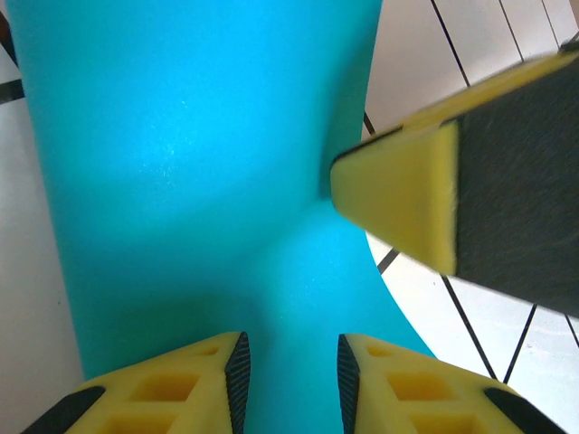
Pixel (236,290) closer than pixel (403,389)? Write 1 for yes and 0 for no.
0
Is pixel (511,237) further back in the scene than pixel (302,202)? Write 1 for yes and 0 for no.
0
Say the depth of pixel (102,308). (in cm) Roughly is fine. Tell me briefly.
The z-distance from the camera to pixel (102,308) is 8 cm.
